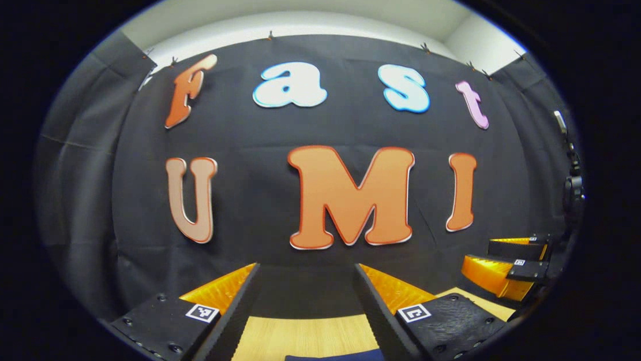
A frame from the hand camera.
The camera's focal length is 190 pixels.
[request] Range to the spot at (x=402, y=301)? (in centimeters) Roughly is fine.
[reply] about 8 centimeters
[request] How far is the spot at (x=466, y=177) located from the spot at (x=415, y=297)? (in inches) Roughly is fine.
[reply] about 16 inches
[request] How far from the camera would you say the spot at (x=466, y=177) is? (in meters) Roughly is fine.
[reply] about 0.34 meters
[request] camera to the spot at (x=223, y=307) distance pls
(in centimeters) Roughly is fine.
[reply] about 7 centimeters
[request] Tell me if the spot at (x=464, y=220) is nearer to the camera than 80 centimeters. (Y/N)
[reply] Y
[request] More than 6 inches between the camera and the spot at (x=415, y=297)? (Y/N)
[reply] N
